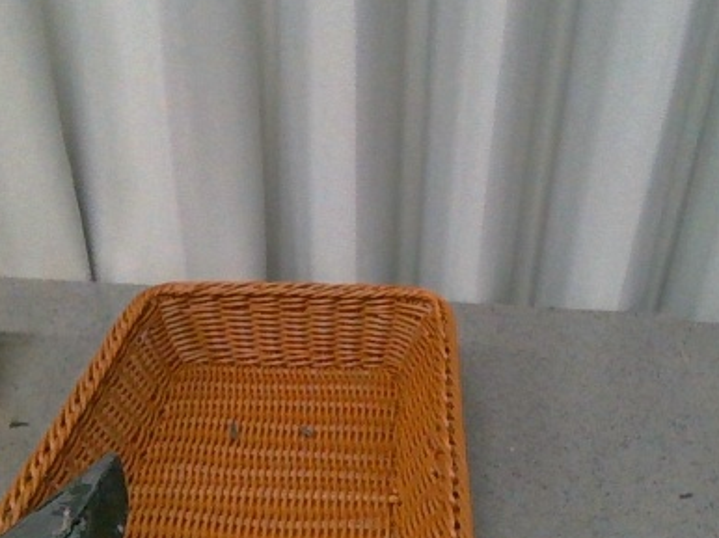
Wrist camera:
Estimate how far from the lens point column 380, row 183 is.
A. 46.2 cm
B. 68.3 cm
B.
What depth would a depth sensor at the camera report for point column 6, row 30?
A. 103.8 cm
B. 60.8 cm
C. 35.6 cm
B.
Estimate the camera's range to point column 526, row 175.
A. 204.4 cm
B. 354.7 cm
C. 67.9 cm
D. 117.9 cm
C.
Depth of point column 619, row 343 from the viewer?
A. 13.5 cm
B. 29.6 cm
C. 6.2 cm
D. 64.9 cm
D.
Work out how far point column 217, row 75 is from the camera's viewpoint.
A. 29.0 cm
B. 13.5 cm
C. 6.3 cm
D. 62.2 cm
D.
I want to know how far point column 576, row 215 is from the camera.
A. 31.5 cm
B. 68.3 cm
B.
